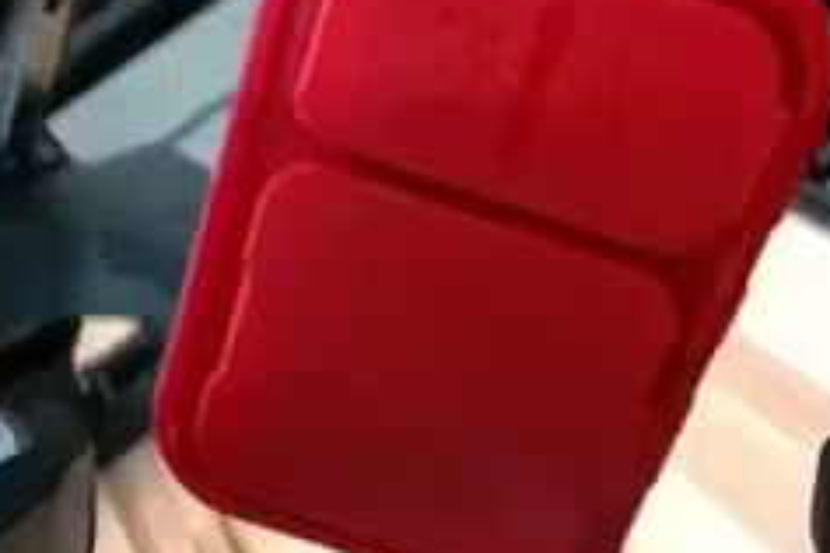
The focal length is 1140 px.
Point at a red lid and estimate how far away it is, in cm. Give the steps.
Location: (527, 134)
Opposite edges: (225, 141), (735, 307)
Size in pixels = √((735 - 225)² + (307 - 141)²) = 536 px
Physical size ≈ 4.6 cm
Distance = focal length · physical size / size in pixels = 1140 · 4.6 / 536 = 9.8 cm
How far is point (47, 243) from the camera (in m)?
0.175
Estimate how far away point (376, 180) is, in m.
0.096
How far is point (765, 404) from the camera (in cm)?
48.1
